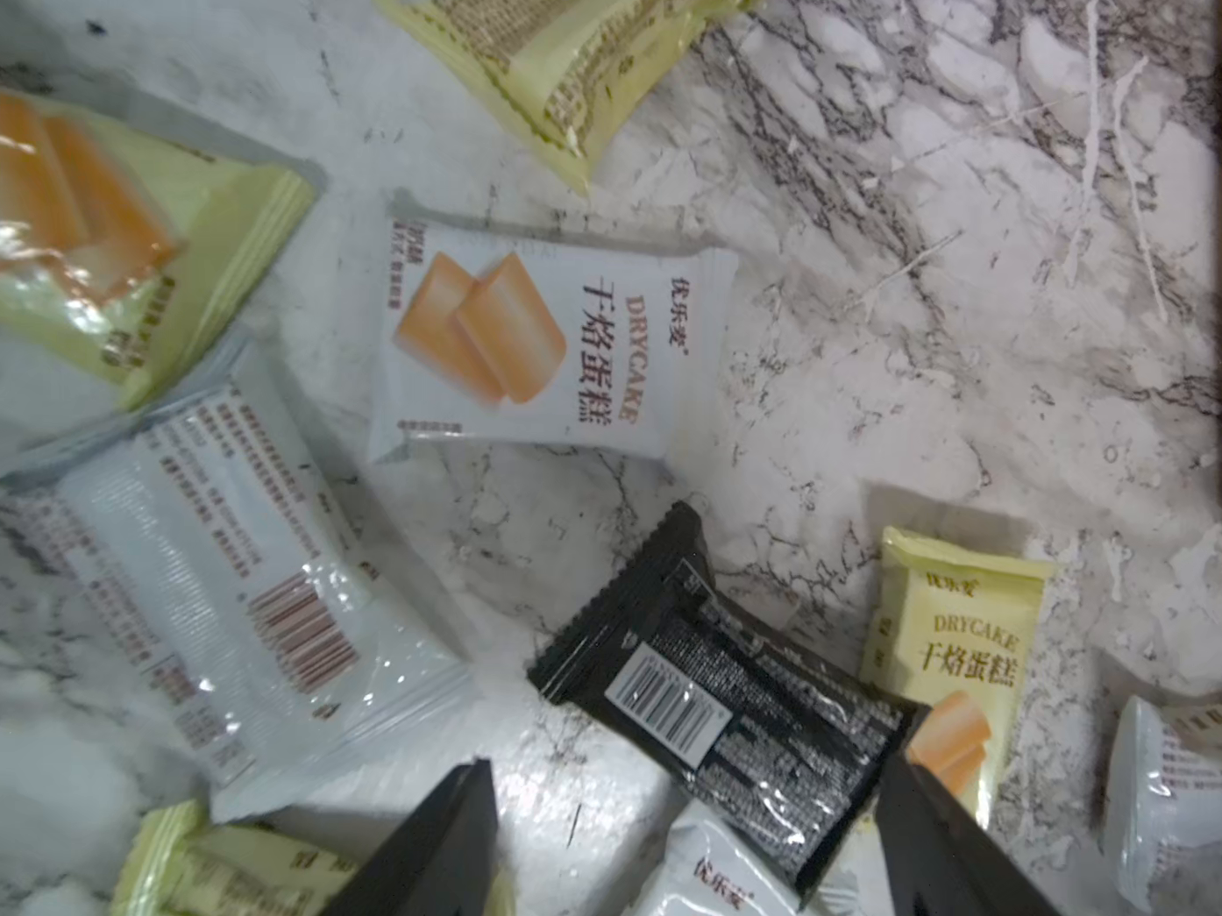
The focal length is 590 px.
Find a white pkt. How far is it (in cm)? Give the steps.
Position in the image: (178, 506)
Endpoints: (112, 421), (341, 773)
Apparent size = √((341 − 112)² + (773 − 421)²) = 420 px
True size ≈ 7.9 cm
Distance from the camera = focal length × true size / apparent size = 590 × 7.9 / 420 = 11.1 cm
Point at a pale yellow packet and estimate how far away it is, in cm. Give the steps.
Position in the image: (949, 644)
Endpoints: (865, 656), (1020, 695)
Apparent size = √((1020 − 865)² + (695 − 656)²) = 160 px
True size ≈ 4.3 cm
Distance from the camera = focal length × true size / apparent size = 590 × 4.3 / 160 = 15.9 cm
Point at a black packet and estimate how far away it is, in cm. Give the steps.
Position in the image: (774, 736)
Endpoints: (603, 590), (860, 811)
Apparent size = √((860 − 603)² + (811 − 590)²) = 339 px
True size ≈ 7.5 cm
Distance from the camera = focal length × true size / apparent size = 590 × 7.5 / 339 = 13.1 cm
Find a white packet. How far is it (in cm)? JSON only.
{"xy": [1200, 787], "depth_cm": 16.4}
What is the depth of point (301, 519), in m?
0.115
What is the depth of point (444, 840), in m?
0.077
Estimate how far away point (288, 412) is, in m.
0.126
